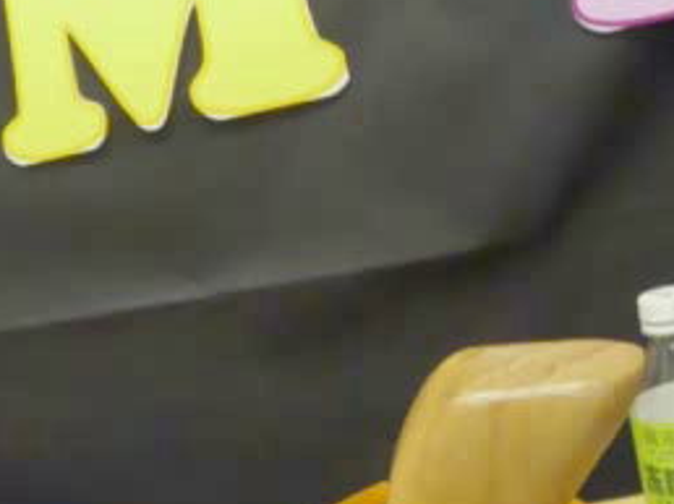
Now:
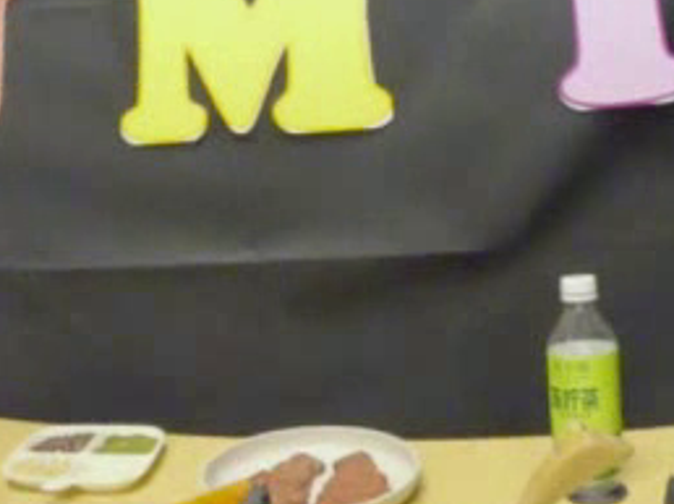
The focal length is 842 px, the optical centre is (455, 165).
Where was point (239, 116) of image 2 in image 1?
[147, 107]
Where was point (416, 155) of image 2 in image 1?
[389, 125]
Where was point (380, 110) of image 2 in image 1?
[330, 72]
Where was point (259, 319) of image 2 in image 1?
[224, 372]
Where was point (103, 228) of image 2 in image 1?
[8, 277]
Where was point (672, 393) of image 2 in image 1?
out of view
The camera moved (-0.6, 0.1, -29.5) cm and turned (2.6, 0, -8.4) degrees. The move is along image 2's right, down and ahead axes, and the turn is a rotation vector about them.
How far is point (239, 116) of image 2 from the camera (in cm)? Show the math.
In image 1: (147, 107)
Lens distortion: too large to triangulate
Depth by eye ≈ 108.6 cm
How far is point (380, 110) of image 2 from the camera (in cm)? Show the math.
In image 1: (330, 72)
Lens distortion: too large to triangulate
Depth by eye ≈ 108.5 cm
